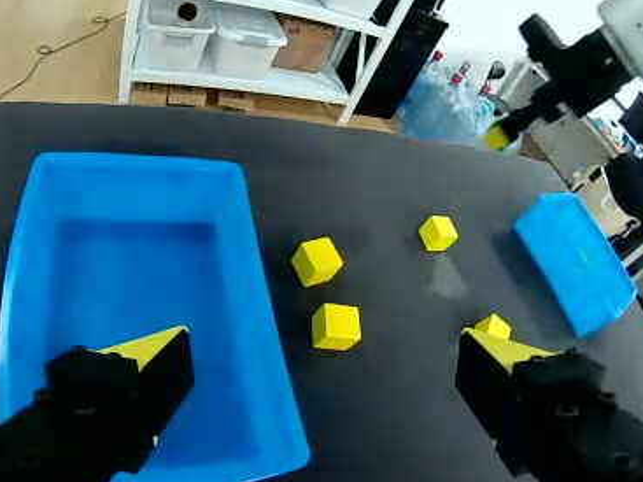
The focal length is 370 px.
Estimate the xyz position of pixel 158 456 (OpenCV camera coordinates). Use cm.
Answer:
(-10.9, 15.0, 20.3)

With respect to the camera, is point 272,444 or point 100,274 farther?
point 100,274

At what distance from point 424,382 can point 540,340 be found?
0.692 ft

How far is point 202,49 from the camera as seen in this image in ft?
4.208

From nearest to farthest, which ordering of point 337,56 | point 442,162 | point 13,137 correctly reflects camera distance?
point 13,137 < point 442,162 < point 337,56

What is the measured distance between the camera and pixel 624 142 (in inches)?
75.10

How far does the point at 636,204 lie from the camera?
1.363 m

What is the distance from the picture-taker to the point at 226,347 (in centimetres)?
26.9

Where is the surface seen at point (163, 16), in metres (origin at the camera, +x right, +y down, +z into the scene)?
(-0.613, -0.841, 1.128)

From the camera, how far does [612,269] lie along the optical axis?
1.630 feet

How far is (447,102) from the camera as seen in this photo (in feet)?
5.679

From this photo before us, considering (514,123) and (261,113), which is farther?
(261,113)

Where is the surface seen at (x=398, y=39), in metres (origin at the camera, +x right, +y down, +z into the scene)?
(0.380, -0.975, 1.581)

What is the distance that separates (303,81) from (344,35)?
1.304ft

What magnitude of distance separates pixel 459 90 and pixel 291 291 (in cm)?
188.8

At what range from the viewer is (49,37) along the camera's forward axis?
1311 millimetres

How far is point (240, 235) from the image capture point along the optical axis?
261 millimetres

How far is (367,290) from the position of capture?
0.358 metres

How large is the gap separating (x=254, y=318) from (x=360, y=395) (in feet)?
0.400

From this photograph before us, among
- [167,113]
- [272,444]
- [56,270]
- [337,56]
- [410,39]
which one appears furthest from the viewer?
[337,56]

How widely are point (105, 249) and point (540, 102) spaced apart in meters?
0.411

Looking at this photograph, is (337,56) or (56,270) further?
(337,56)

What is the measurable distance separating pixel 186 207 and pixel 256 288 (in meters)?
0.113
